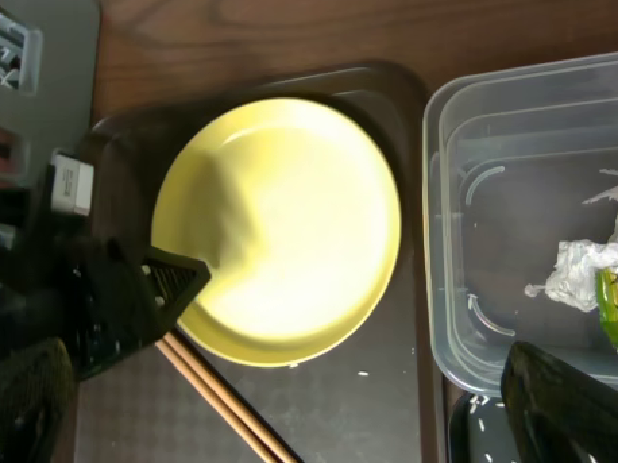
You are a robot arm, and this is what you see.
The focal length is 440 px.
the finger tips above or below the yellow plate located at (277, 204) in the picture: Below.
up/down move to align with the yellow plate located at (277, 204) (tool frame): Down: 53 millimetres.
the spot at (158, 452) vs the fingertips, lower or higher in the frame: Lower.
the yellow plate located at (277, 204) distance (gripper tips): 230 millimetres.
